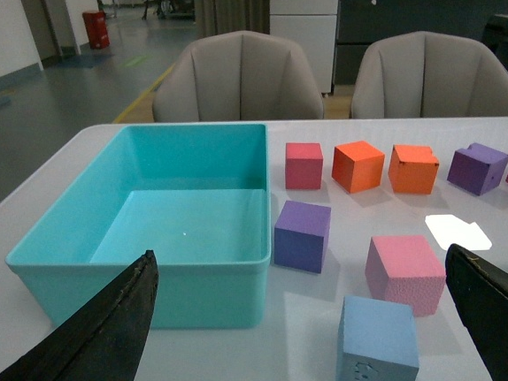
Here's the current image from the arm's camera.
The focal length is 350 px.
Q: how much do we shift the wrist sideways to center the fingers on the lighter blue block at <375, 339>
(A) right: 8.5 centimetres (B) left: 8.5 centimetres
A: (A) right: 8.5 centimetres
Q: Looking through the gripper camera, what's the vertical distance between the gripper's aim line and the lighter blue block at <375, 339>?
(A) down: 18.9 centimetres (B) up: 18.9 centimetres
A: (A) down: 18.9 centimetres
